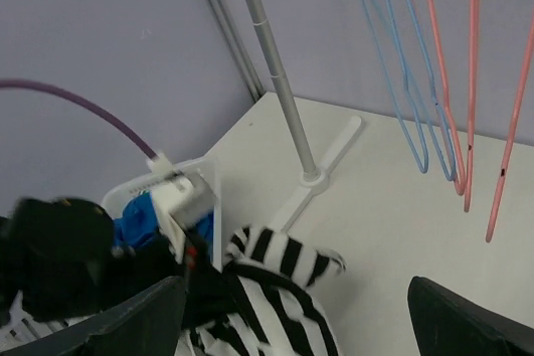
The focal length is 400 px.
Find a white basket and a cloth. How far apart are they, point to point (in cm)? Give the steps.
White basket: pixel (123, 193), depth ≈ 81.1 cm
Cloth: pixel (269, 335), depth ≈ 39.8 cm
Gap across the image ≈ 38.3 cm
Depth gap = 81.1 − 39.8 = 41.3 cm
Distance = √(gap across the image² + depth gap²) = √(38.3² + 41.3²) = 56.3 cm
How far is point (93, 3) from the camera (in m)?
0.706
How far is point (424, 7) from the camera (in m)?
0.619
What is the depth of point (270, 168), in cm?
86.6
